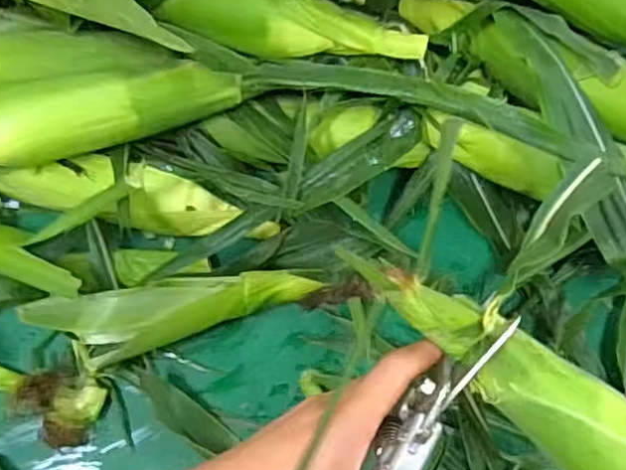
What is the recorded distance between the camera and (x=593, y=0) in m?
0.495

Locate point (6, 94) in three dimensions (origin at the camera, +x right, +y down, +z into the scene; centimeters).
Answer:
(-21.9, -9.6, 49.2)

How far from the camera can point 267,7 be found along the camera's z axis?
1.656 feet

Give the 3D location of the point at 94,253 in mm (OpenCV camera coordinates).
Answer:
(-178, 19, 542)

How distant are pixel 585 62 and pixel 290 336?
315mm

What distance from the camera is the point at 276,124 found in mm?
533

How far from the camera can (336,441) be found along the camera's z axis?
11.21 inches

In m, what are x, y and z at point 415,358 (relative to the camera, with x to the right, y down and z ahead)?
(0.052, 0.063, 0.317)

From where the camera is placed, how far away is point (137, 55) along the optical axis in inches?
21.31

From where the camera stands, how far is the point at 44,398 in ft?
1.660

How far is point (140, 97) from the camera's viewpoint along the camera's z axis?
0.510 m

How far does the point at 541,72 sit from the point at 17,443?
50.7 centimetres

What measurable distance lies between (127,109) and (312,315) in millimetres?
218

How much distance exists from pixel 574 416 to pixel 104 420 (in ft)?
1.293

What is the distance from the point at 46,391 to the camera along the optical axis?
1.658 feet

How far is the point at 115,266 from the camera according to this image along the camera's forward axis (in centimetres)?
54.7
